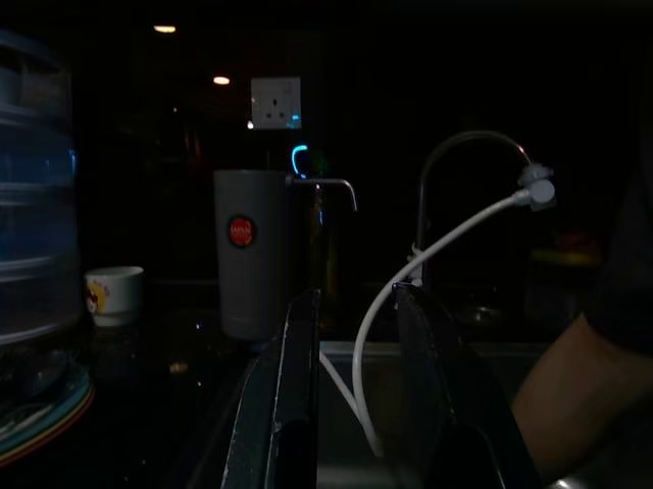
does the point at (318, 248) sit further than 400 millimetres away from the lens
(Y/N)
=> Y
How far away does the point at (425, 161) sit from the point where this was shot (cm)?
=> 62.5 centimetres
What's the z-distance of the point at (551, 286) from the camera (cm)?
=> 64.9 centimetres
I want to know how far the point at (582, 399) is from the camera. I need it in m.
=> 0.316 metres
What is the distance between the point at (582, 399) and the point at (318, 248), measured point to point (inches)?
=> 15.8 inches
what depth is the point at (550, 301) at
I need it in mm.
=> 653 millimetres
